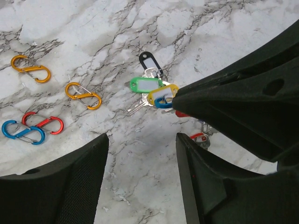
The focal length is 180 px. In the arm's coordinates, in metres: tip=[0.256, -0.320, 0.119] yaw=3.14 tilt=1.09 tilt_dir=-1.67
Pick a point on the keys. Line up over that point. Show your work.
Keys: pixel (150, 74)
Going straight down, the gripper lands at: (131, 143)
Offset right in the picture ≈ 0.025 m
Offset up in the picture ≈ 0.100 m
Picture right, in the arm's axes = (cos(yaw), sin(yaw)) = (cos(3.14), sin(3.14)) = (-1.000, 0.002)
Picture up, in the arm's axes = (-sin(yaw), cos(yaw)) = (-0.002, -1.000)
Move = offset right · picture right + offset up · picture up = 0.025 · (-1.000, 0.002) + 0.100 · (-0.002, -1.000) = (-0.025, -0.100) m
Goal = tip + move = (0.256, -0.320) + (-0.025, -0.100) = (0.231, -0.420) m
Length of the move = √((-0.025)² + (-0.100)²) = 0.103 m
Lined up to begin with (within 0.02 m)? 0.103 ≥ 0.02, so no
